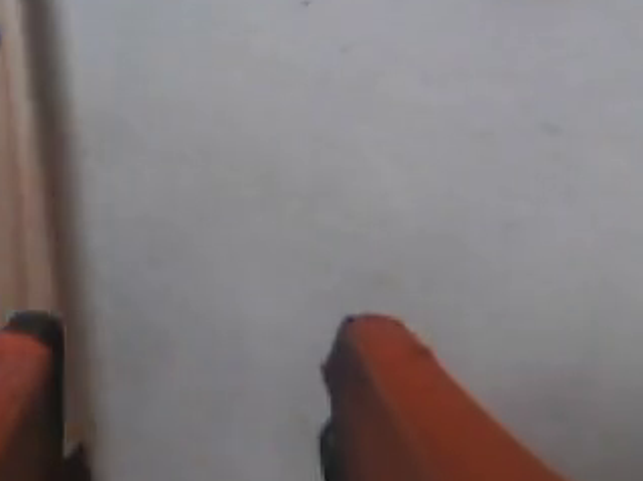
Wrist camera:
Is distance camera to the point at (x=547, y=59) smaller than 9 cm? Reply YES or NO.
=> NO.
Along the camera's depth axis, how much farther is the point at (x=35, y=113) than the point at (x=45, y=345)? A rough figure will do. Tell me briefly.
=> Approximately 7 cm.
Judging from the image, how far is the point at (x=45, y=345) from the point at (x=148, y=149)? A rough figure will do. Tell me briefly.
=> approx 8 cm
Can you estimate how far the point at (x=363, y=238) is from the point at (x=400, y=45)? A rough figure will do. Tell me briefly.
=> Best guess: 4 cm.
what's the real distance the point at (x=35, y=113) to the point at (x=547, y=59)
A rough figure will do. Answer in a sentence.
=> My estimate is 9 cm.
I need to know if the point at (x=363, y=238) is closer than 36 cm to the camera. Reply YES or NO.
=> YES.
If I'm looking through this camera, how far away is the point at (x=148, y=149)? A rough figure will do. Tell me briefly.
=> 18 cm from the camera.
